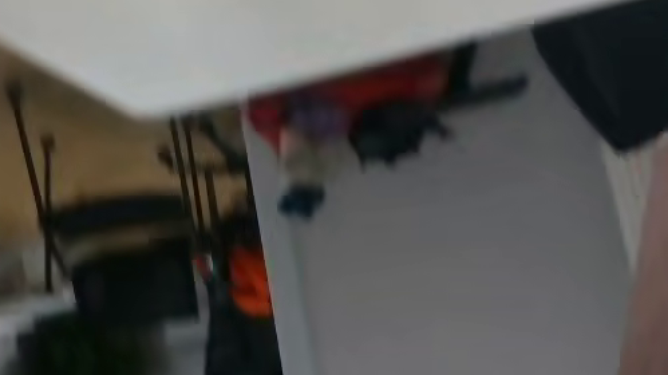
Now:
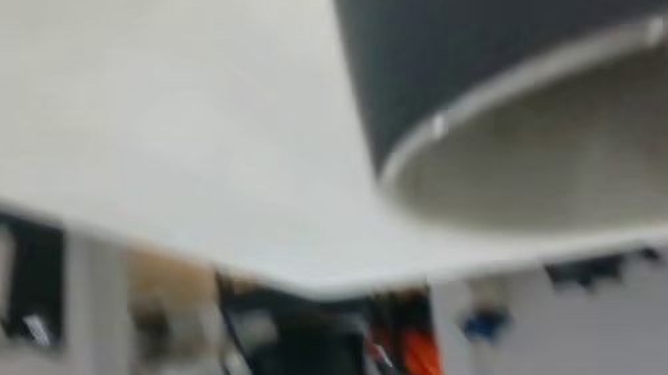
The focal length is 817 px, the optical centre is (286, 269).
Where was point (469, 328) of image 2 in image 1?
[287, 207]
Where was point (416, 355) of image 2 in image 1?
[242, 267]
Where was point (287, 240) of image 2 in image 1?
[109, 16]
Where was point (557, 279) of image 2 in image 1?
[365, 158]
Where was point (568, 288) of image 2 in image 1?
[374, 166]
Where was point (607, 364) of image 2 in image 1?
[408, 234]
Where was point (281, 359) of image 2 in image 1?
[107, 274]
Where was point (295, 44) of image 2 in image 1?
out of view
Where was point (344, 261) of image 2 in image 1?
[165, 57]
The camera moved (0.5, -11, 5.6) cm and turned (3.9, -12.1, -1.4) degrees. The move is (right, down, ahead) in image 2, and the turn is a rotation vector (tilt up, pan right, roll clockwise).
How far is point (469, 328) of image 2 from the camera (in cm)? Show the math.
Same point in image 1: (287, 207)
Lens distortion: small
With the camera's turn undone = (287, 207) rotated by (-3.9, 12.1, 1.4) degrees = (463, 264)
Disparity in y = 264 − 328 = -64 px
Pixels from centre = 264 − 269 = -5 px
Depth = (focal length × move down − pixels from centre × move ahead) / disparity = (817 × (-11) − (-5) × 5.6) / (-64) = (-8987 − (-28)) / (-64) = -8959 / (-64) = 140.0 cm
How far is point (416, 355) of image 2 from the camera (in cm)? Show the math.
Same point in image 1: (242, 267)
Lens distortion: small
With the camera's turn undone = (242, 267) rotated by (-3.9, 12.1, 1.4) degrees = (415, 324)
Disparity in y = 324 − 355 = -31 px
Pixels from centre = 324 − 269 = 55 px
Depth = (focal length × move down − pixels from centre × move ahead) / disparity = (817 × (-11) − 55 × 5.6) / (-31) = (-8987 − 308) / (-31) = -9295 / (-31) = 299.8 cm
